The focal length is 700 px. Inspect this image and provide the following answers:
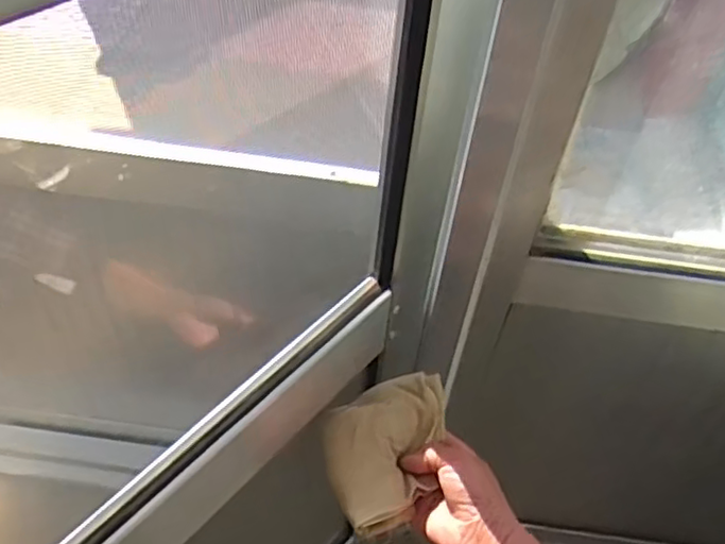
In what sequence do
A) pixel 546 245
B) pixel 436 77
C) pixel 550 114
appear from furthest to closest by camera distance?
pixel 546 245
pixel 550 114
pixel 436 77

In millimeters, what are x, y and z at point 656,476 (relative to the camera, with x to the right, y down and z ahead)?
(429, 298, 1006)

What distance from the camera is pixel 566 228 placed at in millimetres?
643

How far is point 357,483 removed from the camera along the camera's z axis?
21.77 inches

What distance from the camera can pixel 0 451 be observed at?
1.114m

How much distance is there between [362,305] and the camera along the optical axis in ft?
1.857

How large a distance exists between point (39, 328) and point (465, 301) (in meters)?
0.599

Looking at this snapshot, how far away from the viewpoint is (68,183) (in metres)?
1.216

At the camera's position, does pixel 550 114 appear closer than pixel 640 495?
Yes

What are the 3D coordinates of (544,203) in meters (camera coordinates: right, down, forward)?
(0.152, -0.057, 0.585)

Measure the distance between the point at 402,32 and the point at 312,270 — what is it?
817mm

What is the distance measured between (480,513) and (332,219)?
751 mm

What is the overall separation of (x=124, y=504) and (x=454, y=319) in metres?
0.354

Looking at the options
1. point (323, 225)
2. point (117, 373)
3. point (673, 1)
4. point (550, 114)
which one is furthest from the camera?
point (673, 1)

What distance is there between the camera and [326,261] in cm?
121.7

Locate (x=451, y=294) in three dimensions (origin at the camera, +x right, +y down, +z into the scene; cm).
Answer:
(8.3, 2.2, 65.0)

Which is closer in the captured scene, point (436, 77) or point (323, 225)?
point (436, 77)

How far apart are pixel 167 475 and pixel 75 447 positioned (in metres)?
0.757

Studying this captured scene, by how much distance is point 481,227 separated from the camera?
1.940 ft

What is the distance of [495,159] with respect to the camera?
546mm

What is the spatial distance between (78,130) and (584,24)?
501mm

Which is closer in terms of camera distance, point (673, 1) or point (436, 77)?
point (436, 77)

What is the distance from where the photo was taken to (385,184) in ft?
1.675
